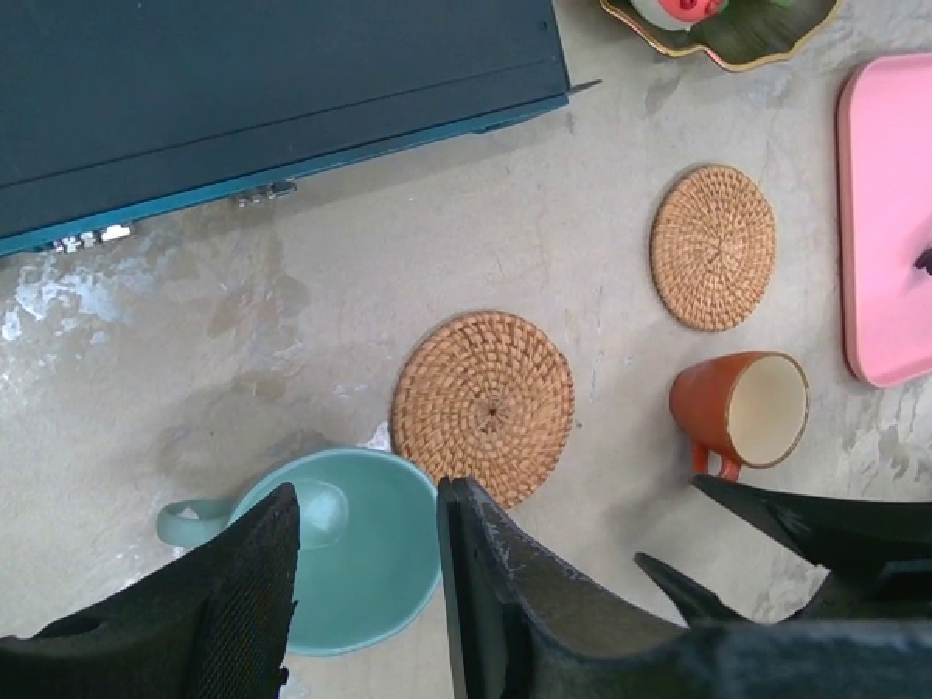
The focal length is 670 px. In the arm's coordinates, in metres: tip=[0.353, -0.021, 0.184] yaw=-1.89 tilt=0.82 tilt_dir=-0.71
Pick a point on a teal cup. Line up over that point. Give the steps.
Teal cup: at (368, 550)
Going straight down, the gripper lands at: (254, 402)
Gap right in the image ≈ 0.046 m
Gap up in the image ≈ -0.066 m
Image right, in the arm's axes = (cos(yaw), sin(yaw)) = (cos(-1.89), sin(-1.89)) = (-0.314, -0.949)
Image up, in the arm's axes = (-sin(yaw), cos(yaw)) = (0.949, -0.314)
Move = gap right × image right + gap up × image up = 0.046 × (-0.314, -0.949) + (-0.066) × (0.949, -0.314) = (-0.077, -0.023) m
New position = tip + move = (0.353, -0.021) + (-0.077, -0.023) = (0.276, -0.044) m
Distance to move = √((-0.077)² + (-0.023)²) = 0.080 m
Lined up before moving (within 0.02 m)? 0.080 ≥ 0.02, so no
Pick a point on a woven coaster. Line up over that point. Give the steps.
Woven coaster: at (483, 392)
Going straight down, the gripper lands at: (254, 402)
Gap right in the image ≈ 0.117 m
Gap up in the image ≈ 0.001 m
Image right, in the arm's axes = (cos(yaw), sin(yaw)) = (cos(-1.89), sin(-1.89)) = (-0.314, -0.949)
Image up, in the arm's axes = (-sin(yaw), cos(yaw)) = (0.949, -0.314)
Move = gap right × image right + gap up × image up = 0.117 × (-0.314, -0.949) + 0.001 × (0.949, -0.314) = (-0.036, -0.111) m
New position = tip + move = (0.353, -0.021) + (-0.036, -0.111) = (0.317, -0.132) m
Distance to move = √((-0.036)² + (-0.111)²) = 0.117 m
Lined up before moving (within 0.02 m)? 0.117 ≥ 0.02, so no
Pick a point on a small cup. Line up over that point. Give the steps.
Small cup: at (740, 396)
Going straight down, the gripper lands at: (254, 402)
Gap right in the image ≈ 0.251 m
Gap up in the image ≈ -0.002 m
Image right, in the arm's axes = (cos(yaw), sin(yaw)) = (cos(-1.89), sin(-1.89)) = (-0.314, -0.949)
Image up, in the arm's axes = (-sin(yaw), cos(yaw)) = (0.949, -0.314)
Move = gap right × image right + gap up × image up = 0.251 × (-0.314, -0.949) + (-0.002) × (0.949, -0.314) = (-0.081, -0.238) m
New position = tip + move = (0.353, -0.021) + (-0.081, -0.238) = (0.272, -0.259) m
Distance to move = √((-0.081)² + (-0.238)²) = 0.251 m
Lined up before moving (within 0.02 m)? 0.251 ≥ 0.02, so no
